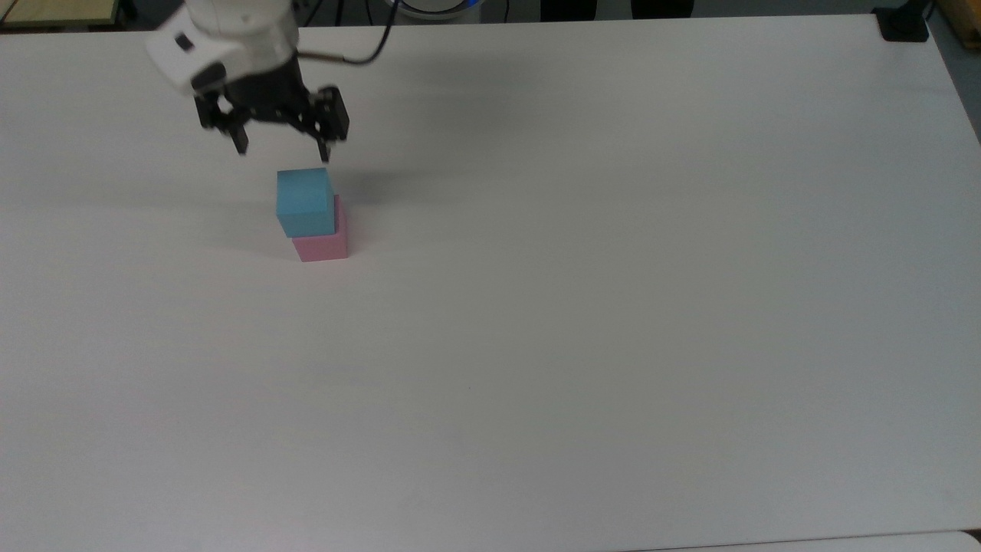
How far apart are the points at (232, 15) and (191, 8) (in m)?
0.038
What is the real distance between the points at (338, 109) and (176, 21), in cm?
17.4
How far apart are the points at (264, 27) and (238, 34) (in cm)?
2.2
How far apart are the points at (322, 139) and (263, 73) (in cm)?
12.1
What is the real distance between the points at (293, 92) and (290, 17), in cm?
8.5
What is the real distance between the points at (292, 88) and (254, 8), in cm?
11.3
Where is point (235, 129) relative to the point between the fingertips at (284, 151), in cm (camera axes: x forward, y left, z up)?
-5.0, 3.7, 1.5
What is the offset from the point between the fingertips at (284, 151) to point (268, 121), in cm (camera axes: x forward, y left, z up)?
-6.3, -0.2, 2.0
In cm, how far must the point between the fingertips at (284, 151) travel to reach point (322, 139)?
6.8
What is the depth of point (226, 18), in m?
0.556
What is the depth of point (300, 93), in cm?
68.0
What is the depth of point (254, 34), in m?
0.574
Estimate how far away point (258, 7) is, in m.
0.559
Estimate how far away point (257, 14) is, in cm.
56.2
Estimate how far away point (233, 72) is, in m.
0.597
